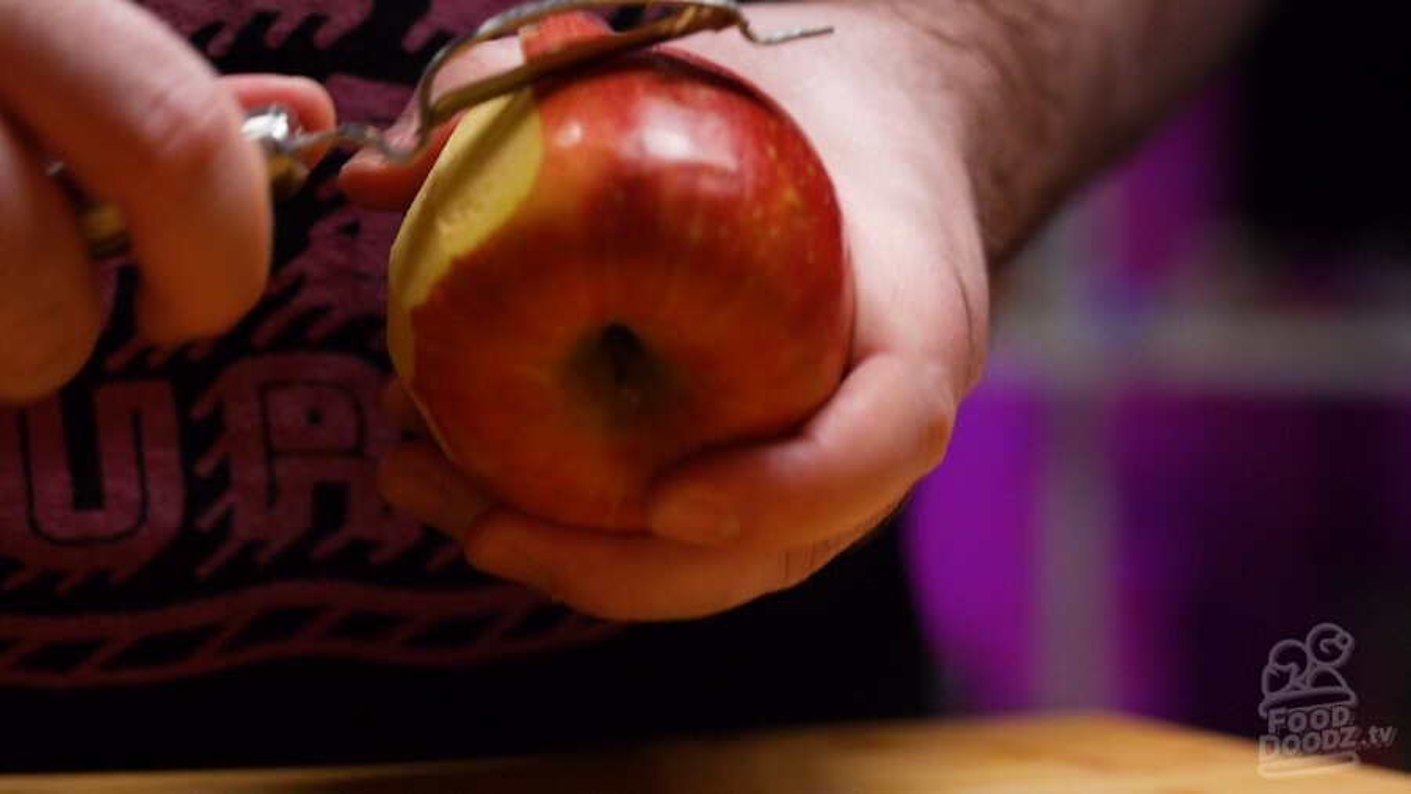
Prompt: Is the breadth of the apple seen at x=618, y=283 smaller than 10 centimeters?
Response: Yes

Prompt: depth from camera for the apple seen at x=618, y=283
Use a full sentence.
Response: The depth of the apple seen at x=618, y=283 is 34.0 centimeters.

